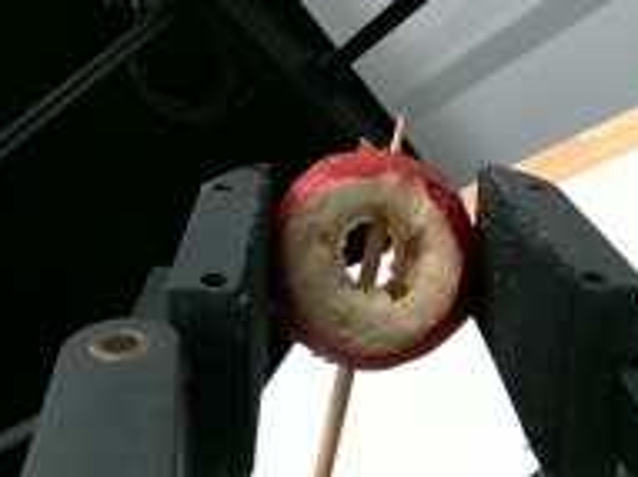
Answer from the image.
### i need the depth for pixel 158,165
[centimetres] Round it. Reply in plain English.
136 centimetres.

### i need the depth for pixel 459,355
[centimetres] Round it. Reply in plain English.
38 centimetres.

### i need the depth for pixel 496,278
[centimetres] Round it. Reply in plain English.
9 centimetres.

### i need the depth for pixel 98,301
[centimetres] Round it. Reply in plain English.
127 centimetres.

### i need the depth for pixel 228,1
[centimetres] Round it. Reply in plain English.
134 centimetres.

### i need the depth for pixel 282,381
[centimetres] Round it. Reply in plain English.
56 centimetres.

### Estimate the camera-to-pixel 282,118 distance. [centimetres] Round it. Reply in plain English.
About 151 centimetres.

